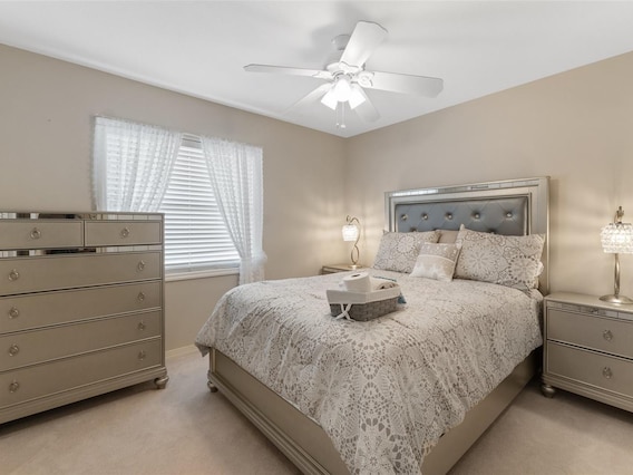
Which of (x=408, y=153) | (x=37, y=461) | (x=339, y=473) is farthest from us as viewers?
(x=408, y=153)

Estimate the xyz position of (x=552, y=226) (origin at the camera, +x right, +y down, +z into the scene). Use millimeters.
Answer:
(1959, -88, 2568)

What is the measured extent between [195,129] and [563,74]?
321 centimetres

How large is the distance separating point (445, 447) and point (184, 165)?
2.95 meters

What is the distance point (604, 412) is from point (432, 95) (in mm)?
2382

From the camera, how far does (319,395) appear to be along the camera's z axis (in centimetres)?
133

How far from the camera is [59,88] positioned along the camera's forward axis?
2381mm

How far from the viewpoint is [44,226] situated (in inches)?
76.2

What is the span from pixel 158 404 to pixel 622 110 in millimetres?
3905

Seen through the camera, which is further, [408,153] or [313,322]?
[408,153]

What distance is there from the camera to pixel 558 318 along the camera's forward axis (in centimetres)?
218

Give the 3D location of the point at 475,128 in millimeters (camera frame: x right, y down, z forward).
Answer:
(1554, -1061, 3034)

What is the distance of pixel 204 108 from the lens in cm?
309

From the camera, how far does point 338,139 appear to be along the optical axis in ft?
14.1

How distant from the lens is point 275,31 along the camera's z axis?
79.1 inches

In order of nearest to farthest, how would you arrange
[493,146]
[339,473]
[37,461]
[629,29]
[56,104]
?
[339,473] → [37,461] → [629,29] → [56,104] → [493,146]

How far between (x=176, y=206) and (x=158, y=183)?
0.95ft

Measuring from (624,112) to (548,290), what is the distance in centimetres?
142

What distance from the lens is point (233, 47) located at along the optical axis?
2193 mm

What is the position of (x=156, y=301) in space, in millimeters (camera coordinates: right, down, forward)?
(-1202, 483, 2374)

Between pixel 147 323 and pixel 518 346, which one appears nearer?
pixel 518 346

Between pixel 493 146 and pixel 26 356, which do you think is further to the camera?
pixel 493 146

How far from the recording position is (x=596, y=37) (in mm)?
2037
